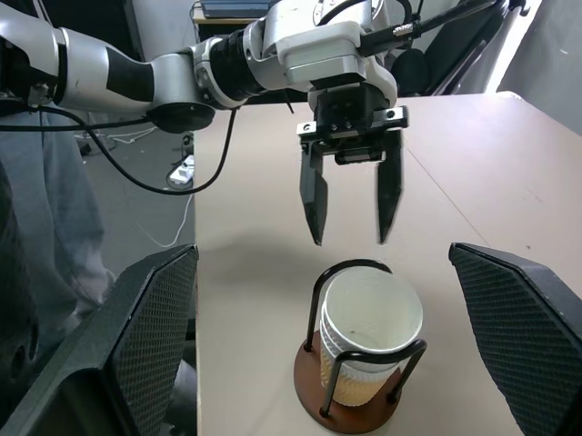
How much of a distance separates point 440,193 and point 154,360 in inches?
22.81

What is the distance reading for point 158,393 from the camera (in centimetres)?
7.2

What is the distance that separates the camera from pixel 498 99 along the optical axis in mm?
873

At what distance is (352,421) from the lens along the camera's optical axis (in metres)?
0.311

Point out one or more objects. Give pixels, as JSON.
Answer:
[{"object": "floor", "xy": [136, 195]}]

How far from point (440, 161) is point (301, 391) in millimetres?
495

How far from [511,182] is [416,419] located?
46.4 centimetres

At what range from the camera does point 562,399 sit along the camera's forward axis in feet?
0.207

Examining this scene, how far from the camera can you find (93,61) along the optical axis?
31.1cm

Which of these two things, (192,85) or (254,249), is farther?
(254,249)

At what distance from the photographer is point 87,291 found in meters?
1.025

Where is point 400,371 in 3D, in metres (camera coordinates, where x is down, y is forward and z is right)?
(0.149, 0.346, 0.110)

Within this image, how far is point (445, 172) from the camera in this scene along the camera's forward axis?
0.628 meters

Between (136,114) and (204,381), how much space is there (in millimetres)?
272

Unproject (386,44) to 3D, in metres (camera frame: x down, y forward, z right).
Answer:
(-0.102, 0.210, 0.059)

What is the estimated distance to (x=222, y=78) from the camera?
35.2 cm

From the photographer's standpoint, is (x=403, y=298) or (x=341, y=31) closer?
(x=341, y=31)
